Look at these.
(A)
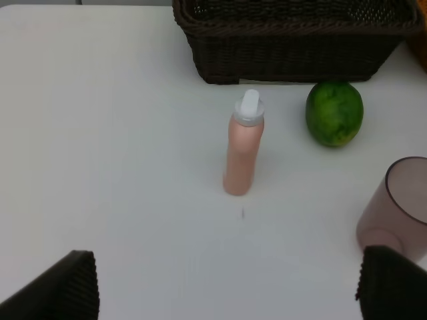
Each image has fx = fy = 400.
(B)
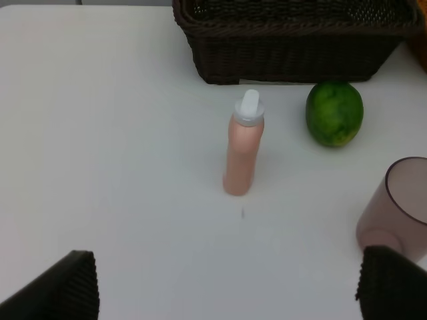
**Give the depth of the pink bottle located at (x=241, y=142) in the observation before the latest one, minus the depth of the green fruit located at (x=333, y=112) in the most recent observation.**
-0.078 m

